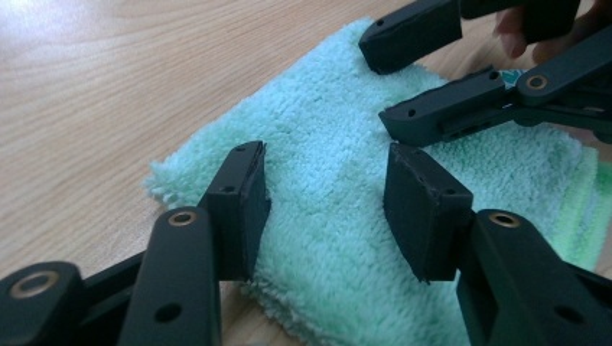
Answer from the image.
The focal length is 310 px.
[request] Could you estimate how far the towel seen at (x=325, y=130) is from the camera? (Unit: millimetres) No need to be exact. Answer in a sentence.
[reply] Looking through the camera, the towel seen at (x=325, y=130) is about 111 mm away.
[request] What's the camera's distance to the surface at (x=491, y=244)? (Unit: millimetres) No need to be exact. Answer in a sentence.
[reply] The distance between the camera and the surface at (x=491, y=244) comes out to 61 mm.
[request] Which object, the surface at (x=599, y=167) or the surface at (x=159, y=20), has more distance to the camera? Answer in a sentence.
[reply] For the surface at (x=599, y=167) versus the surface at (x=159, y=20), the deeper object is the surface at (x=159, y=20).
